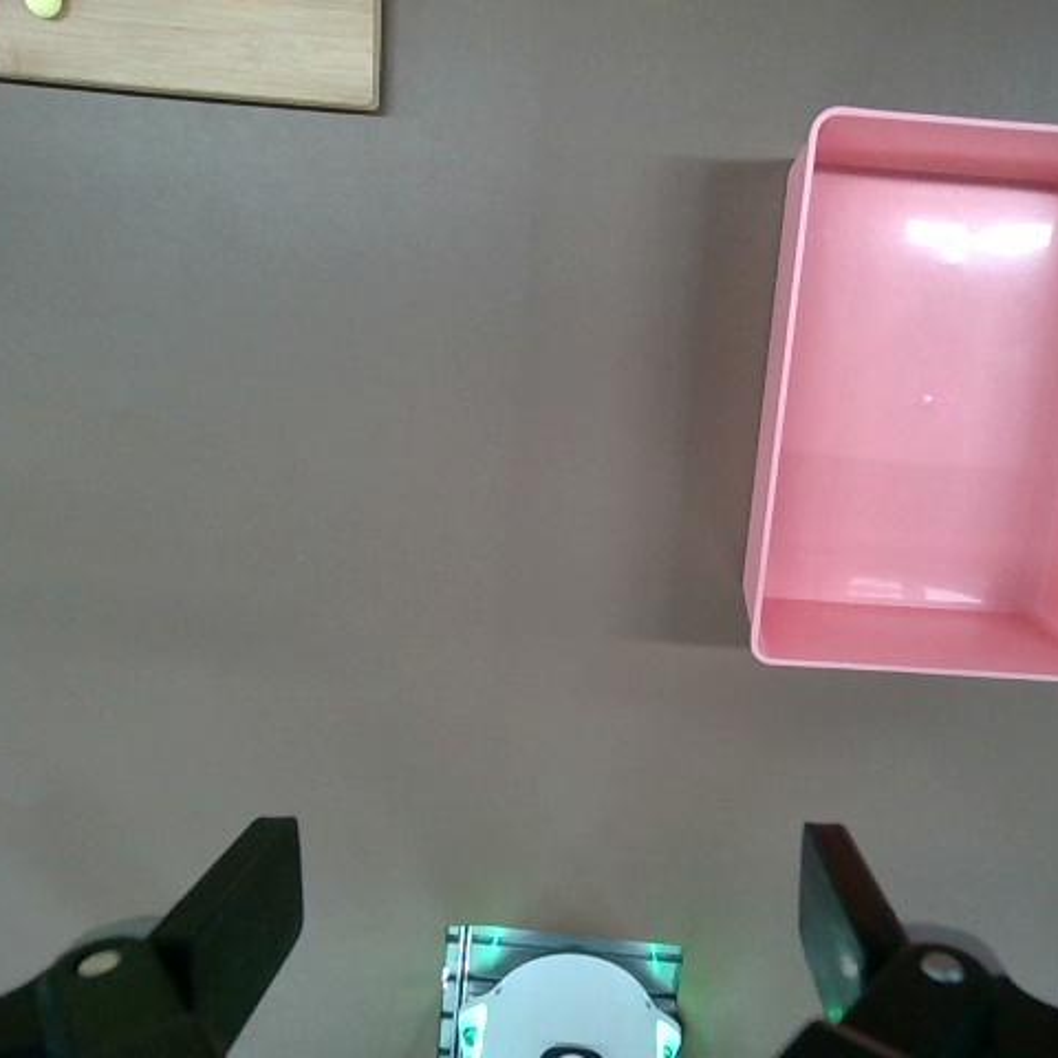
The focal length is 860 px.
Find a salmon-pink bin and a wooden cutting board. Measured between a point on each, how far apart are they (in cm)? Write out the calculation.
Salmon-pink bin: pixel (999, 285), depth ≈ 56.9 cm
Wooden cutting board: pixel (298, 54), depth ≈ 52.7 cm
Difference across the image ≈ 47.4 cm
Depth difference = 56.9 - 52.7 = 4.2 cm
Distance = √(difference across the image² + depth difference²) = √(47.4² + 4.2²) = 47.6 cm
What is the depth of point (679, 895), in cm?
68.9
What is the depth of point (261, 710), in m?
0.646
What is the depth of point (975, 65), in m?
0.535
